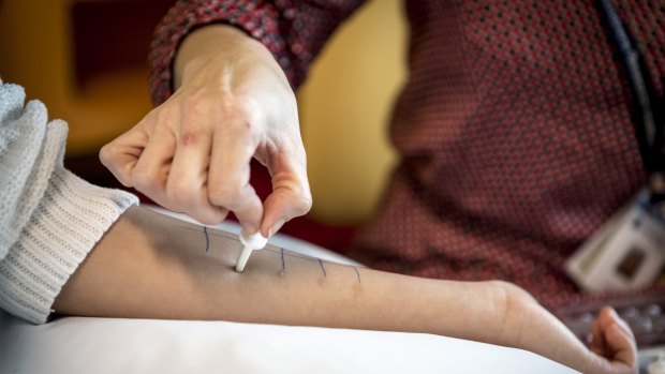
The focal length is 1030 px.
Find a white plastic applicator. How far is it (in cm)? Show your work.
Pixel: (249, 247)
Opposite edges: (236, 270), (260, 232)
Apparent span = √((260 - 236)² + (270 - 232)²) = 45 px
Real span ≈ 3.0 cm
Depth = focal length · real span / apparent span = 1030 · 3.0 / 45 = 68.7 cm
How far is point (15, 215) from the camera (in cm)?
70.6
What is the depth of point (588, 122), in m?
0.952
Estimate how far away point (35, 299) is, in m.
0.719
